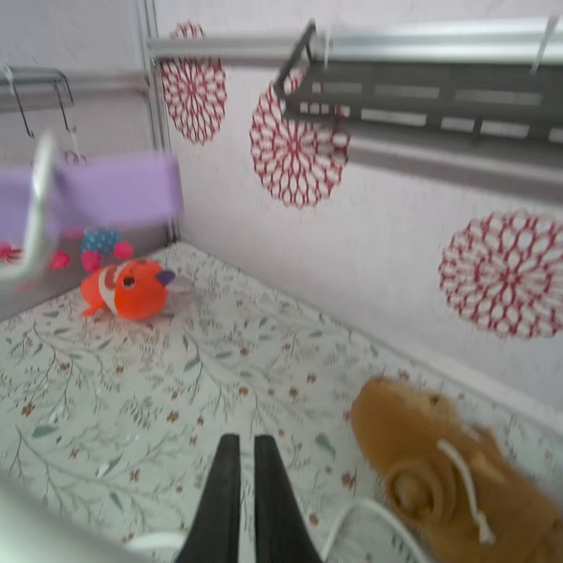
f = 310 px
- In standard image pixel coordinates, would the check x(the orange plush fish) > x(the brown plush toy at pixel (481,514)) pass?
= no
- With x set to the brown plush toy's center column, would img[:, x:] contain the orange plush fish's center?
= no
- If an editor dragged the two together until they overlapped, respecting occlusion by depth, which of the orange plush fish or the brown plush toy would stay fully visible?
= the brown plush toy
